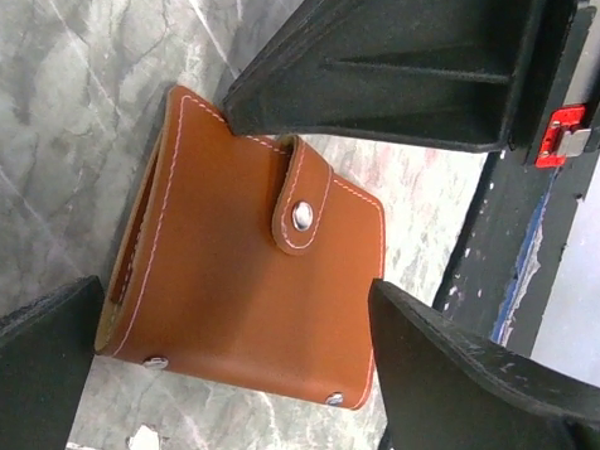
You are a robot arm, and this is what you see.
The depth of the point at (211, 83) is 17.0 cm.
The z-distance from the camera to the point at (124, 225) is 15.3 cm.
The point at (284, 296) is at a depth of 18.0 cm.
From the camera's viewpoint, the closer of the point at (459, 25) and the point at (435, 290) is the point at (459, 25).
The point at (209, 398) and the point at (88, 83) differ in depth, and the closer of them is the point at (88, 83).
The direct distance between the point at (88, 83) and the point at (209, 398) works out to 10.9 cm.
